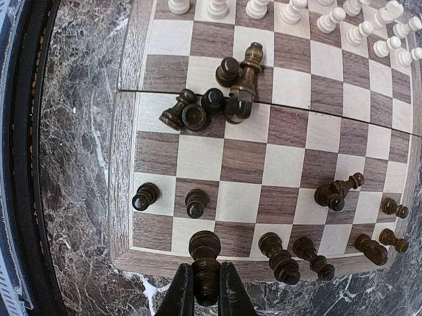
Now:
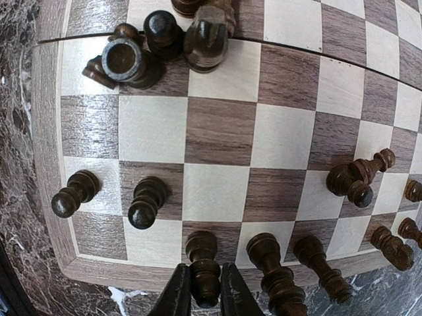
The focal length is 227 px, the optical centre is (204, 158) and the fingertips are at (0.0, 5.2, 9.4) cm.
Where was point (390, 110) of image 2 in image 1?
[362, 145]
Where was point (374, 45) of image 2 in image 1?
[349, 99]
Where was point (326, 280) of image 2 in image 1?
[314, 262]
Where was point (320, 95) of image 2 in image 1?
[308, 138]
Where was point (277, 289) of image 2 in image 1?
[278, 261]
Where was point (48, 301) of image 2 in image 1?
[81, 297]
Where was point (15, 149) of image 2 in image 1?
[80, 165]
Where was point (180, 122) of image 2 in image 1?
[218, 154]
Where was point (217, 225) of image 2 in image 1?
[239, 225]
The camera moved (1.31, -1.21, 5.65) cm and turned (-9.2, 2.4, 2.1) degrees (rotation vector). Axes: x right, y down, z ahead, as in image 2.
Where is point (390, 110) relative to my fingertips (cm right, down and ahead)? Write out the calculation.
Same point in image 1: (362, 145)
Lens distortion: too large to triangulate
Depth by eye ≈ 10.1 cm
Right of the camera ≈ 11.1 cm
Down from the camera ≈ -2.9 cm
Offset = (right, down, depth) - fingertips = (11.1, -2.9, 10.1) - (0.0, 5.2, 9.4) = (11.1, -8.1, 0.7) cm
Between the fingers? no
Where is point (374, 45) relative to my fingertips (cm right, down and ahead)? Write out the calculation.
Same point in image 1: (349, 99)
Lens distortion: too large to triangulate
Depth by eye ≈ 9.1 cm
Right of the camera ≈ 9.5 cm
Down from the camera ≈ -6.4 cm
Offset = (right, down, depth) - fingertips = (9.5, -6.4, 9.1) - (0.0, 5.2, 9.4) = (9.5, -11.6, -0.3) cm
Between the fingers? no
